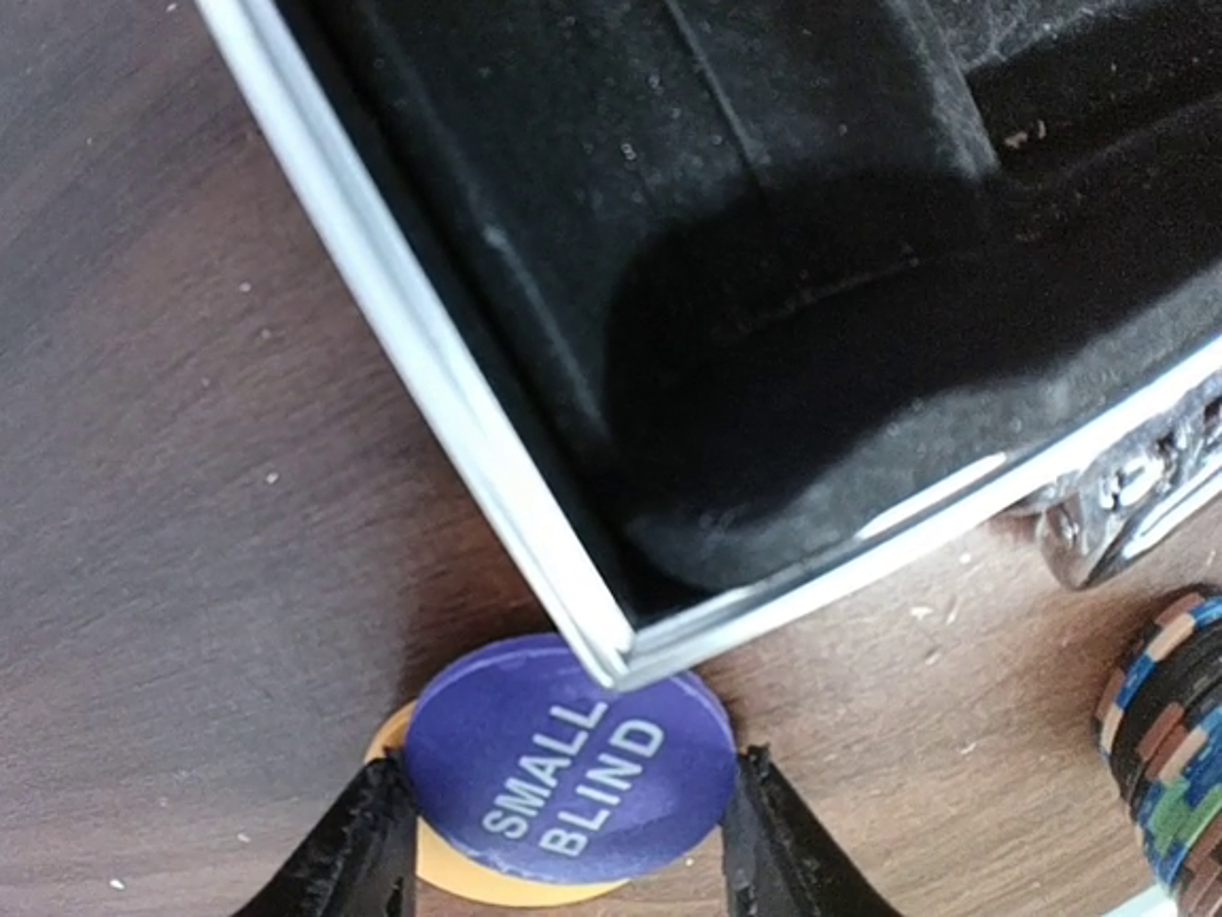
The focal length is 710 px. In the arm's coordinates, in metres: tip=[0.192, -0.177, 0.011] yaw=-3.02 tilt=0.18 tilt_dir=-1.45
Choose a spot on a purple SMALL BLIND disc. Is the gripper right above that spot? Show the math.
Purple SMALL BLIND disc: pixel (550, 777)
Going straight down, the gripper lands at: (569, 791)
Error right in the image ~ -0.002 m
Error up in the image ~ 0.009 m
Image right, in the arm's axes = (cos(yaw), sin(yaw)) = (cos(-3.02), sin(-3.02)) = (-0.993, -0.121)
Image up, in the arm's axes = (-sin(yaw), cos(yaw)) = (0.121, -0.993)
Move = error right * image right + error up * image up = -0.002 * (-0.993, -0.121) + 0.009 * (0.121, -0.993) = (0.003, -0.009) m
Goal = tip + move = (0.192, -0.177) + (0.003, -0.009) = (0.195, -0.186) m
Length of the move = sqrt(0.003**2 + (-0.009)**2) = 0.009 m
Lined up (within 0.02 m)? 0.009 < 0.02, so yes
